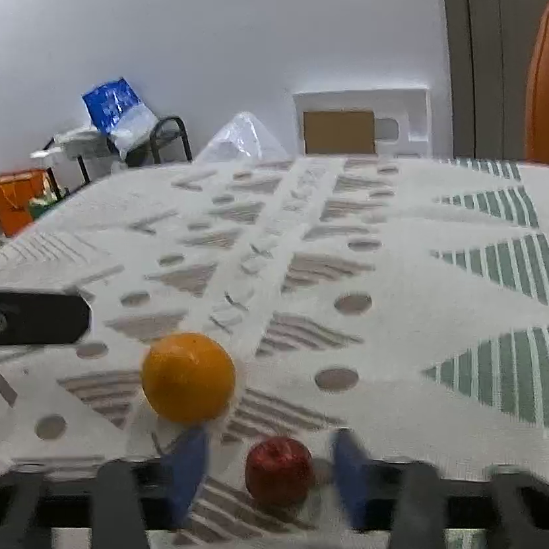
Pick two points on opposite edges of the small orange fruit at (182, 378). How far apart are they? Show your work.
True size: about 3.8 cm
Edges: (141, 378), (235, 378)
Apparent size = 235 - 141 = 94 px
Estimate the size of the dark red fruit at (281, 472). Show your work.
True size: about 2.3 cm
Edges: (245, 472), (313, 472)
Apparent size = 313 - 245 = 68 px
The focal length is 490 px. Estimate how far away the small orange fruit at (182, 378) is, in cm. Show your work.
Distance from the camera = focal length * true size / apparent size = 490 * 3.8 / 94 = 19.8 cm
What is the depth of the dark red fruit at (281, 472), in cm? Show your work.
Distance from the camera = focal length * true size / apparent size = 490 * 2.3 / 68 = 16.6 cm
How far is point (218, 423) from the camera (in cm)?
20.0
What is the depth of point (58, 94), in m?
1.907
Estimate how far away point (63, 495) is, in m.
0.082
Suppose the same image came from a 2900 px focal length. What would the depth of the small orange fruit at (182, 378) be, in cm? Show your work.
Distance from the camera = focal length * true size / apparent size = 2900 * 3.8 / 94 = 117.2 cm
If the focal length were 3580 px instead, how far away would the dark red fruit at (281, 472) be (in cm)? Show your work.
Distance from the camera = focal length * true size / apparent size = 3580 * 2.3 / 68 = 121.1 cm
